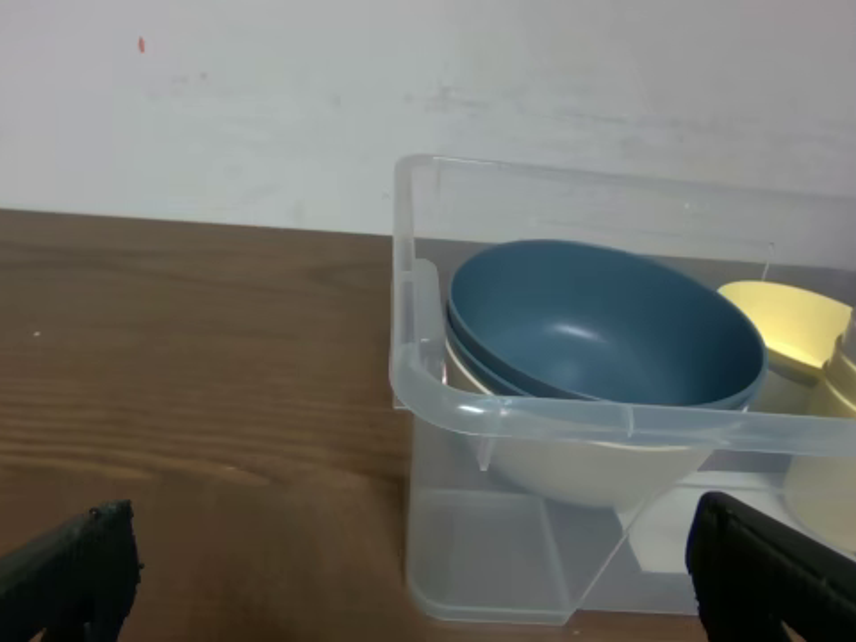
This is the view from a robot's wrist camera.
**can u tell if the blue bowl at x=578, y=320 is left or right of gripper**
right

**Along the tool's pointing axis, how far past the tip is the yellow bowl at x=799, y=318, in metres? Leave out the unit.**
0.300

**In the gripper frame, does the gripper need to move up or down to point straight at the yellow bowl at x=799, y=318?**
down

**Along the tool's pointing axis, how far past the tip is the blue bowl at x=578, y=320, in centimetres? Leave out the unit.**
27.0

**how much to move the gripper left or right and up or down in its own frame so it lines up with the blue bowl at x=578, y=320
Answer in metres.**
right: 0.117, down: 0.094

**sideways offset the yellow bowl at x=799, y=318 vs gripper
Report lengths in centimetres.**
right: 28.6

